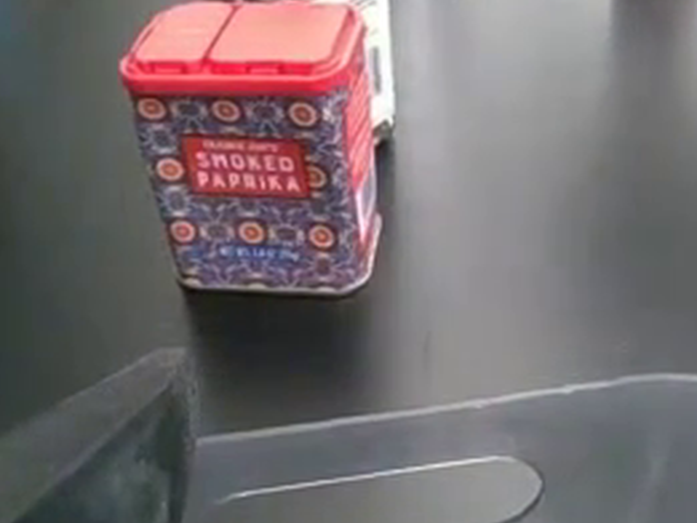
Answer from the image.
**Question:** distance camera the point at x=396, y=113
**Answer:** 386 millimeters

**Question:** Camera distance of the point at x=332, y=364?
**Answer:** 272 millimeters

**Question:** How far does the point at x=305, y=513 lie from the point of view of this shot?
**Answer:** 233 millimeters

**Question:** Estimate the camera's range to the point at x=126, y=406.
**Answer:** 91 millimeters

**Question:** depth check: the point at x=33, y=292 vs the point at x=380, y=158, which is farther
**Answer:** the point at x=380, y=158

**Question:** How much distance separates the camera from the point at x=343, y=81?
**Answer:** 247 millimeters

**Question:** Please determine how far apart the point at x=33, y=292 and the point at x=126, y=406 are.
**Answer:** 238 millimeters

